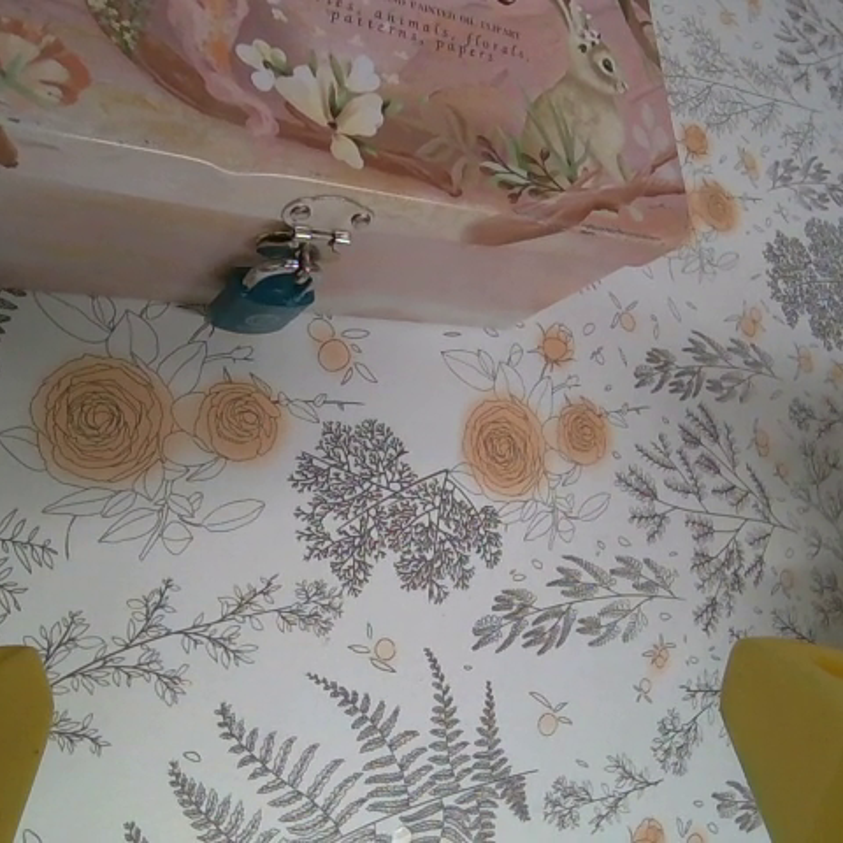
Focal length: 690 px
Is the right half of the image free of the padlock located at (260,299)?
Yes.
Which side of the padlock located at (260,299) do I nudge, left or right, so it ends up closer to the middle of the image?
Left.
